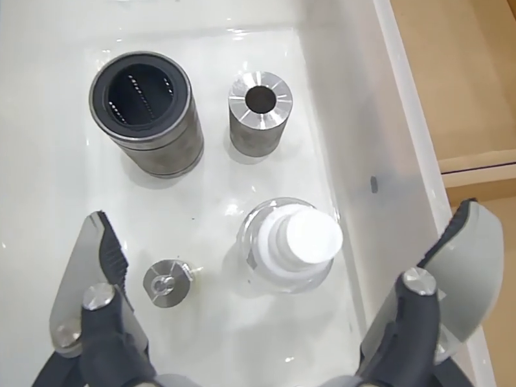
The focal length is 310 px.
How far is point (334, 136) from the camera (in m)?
0.225
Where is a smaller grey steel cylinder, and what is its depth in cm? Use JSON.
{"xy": [258, 97], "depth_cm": 18.8}
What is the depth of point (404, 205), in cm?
14.8
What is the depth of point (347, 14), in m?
0.177
